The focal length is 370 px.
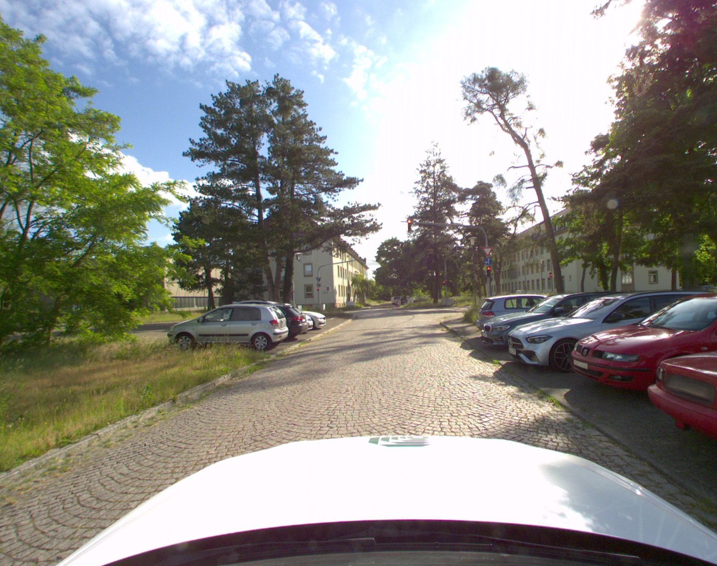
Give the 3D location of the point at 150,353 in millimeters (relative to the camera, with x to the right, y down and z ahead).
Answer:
(-5733, 1959, 10846)

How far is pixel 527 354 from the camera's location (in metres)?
7.09

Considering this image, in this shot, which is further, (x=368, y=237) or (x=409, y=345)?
(x=368, y=237)

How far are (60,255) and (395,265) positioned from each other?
5907 cm

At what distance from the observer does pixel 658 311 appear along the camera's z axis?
18.9 ft

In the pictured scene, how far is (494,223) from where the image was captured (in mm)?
48041

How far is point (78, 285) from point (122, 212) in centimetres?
222

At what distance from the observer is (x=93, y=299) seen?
35.4 feet

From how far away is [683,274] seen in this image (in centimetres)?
2224

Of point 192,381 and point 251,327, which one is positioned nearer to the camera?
point 192,381

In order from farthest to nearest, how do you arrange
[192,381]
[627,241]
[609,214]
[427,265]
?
1. [427,265]
2. [627,241]
3. [609,214]
4. [192,381]

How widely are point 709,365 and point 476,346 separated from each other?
25.9 feet

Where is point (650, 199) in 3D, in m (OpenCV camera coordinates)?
(9.27, -2.63, 10.95)

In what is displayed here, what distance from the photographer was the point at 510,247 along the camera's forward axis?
29345 mm

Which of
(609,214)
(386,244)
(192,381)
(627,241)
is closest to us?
(192,381)

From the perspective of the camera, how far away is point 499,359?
8.40 m

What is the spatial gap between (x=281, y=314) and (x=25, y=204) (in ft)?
26.4

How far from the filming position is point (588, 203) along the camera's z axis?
13.1 meters

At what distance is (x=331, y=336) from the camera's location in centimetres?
1620

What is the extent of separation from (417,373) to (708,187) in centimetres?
1126

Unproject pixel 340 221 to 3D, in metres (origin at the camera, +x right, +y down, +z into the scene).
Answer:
(-1.25, -4.59, 28.64)

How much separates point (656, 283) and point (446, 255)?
37394mm

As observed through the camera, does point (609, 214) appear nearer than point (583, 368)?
No
